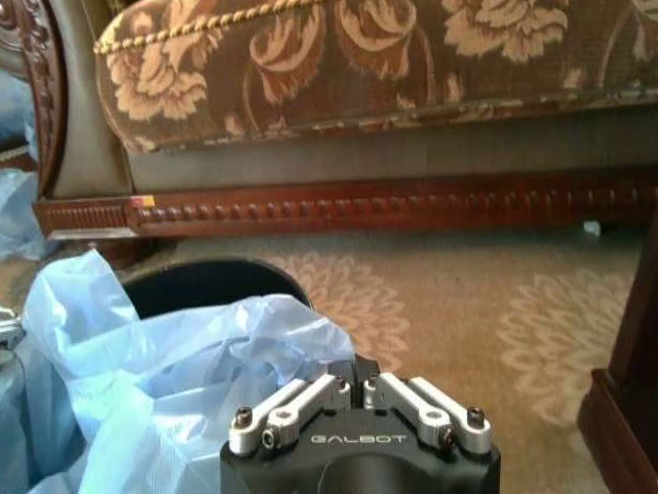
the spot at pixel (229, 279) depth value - 33 centimetres.
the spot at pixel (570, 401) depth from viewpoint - 50 centimetres.
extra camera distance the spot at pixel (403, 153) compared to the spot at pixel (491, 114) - 12 centimetres.
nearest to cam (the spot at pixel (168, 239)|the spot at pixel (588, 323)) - The spot at pixel (588, 323).
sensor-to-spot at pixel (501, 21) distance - 55 centimetres.
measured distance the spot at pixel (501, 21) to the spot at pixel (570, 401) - 45 centimetres.
